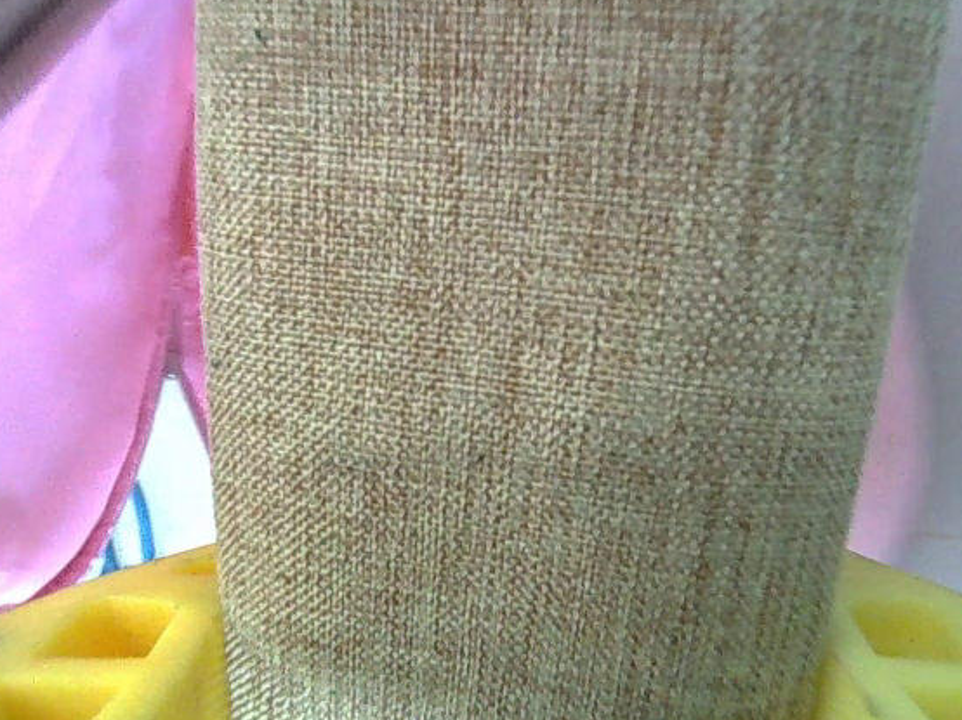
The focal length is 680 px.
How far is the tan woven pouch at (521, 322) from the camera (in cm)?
5.9
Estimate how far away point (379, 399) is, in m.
0.060
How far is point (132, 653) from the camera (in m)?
0.071
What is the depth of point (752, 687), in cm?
6.2
